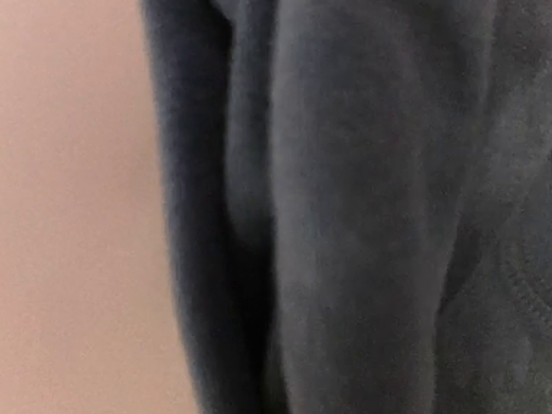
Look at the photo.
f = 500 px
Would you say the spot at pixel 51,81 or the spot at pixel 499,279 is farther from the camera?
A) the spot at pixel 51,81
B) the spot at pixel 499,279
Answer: A
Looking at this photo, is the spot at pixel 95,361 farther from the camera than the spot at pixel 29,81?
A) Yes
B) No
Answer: A
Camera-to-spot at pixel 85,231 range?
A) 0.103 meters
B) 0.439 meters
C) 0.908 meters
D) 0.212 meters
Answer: D
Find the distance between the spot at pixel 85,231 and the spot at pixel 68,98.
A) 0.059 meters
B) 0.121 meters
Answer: A
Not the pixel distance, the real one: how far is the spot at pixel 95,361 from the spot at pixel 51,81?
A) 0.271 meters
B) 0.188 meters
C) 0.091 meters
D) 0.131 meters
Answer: D
